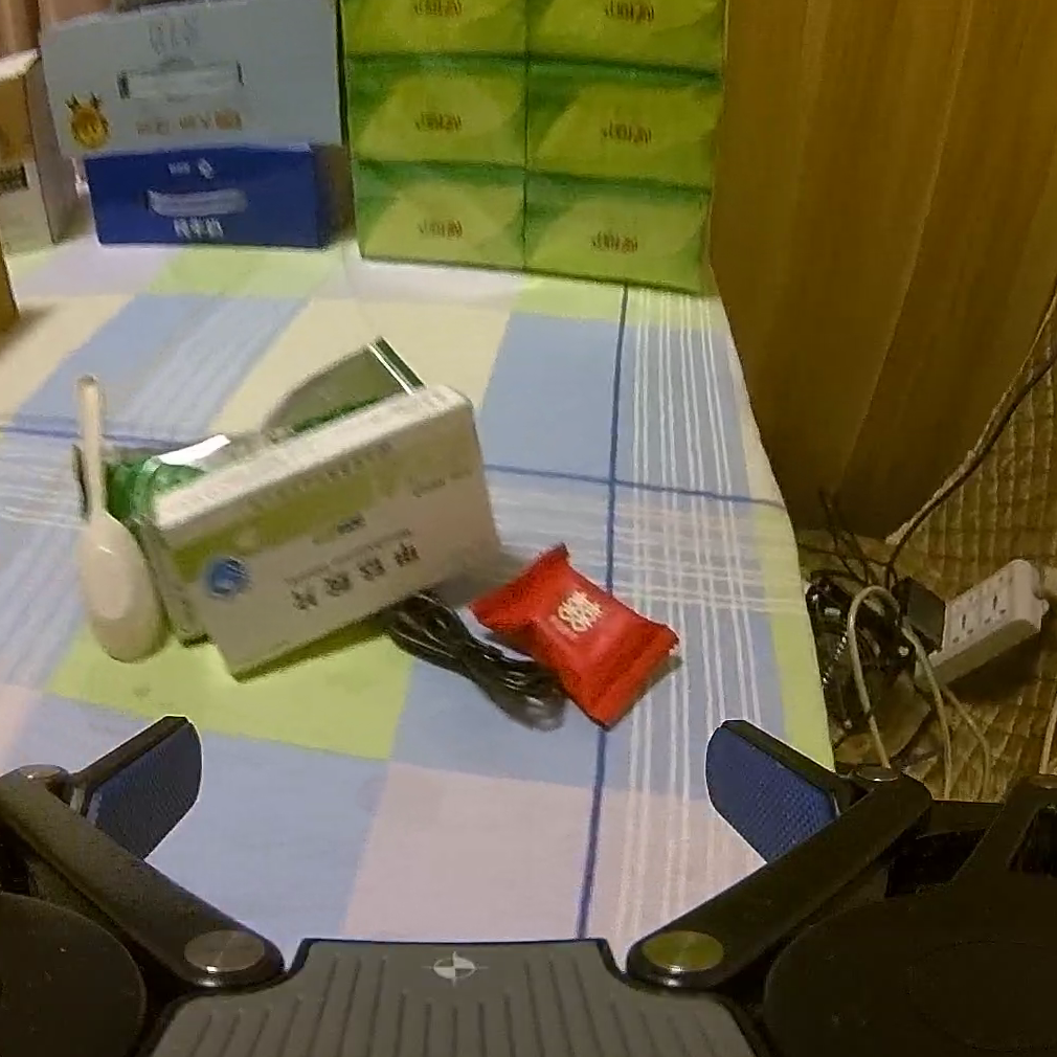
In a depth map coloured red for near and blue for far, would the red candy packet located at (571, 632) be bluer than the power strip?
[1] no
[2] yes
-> [1]
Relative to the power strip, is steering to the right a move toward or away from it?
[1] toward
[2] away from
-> [1]
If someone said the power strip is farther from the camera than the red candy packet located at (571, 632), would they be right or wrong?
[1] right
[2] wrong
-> [1]
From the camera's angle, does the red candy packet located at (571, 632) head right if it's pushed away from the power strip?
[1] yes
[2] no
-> [2]
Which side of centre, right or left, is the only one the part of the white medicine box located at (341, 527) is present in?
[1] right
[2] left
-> [2]
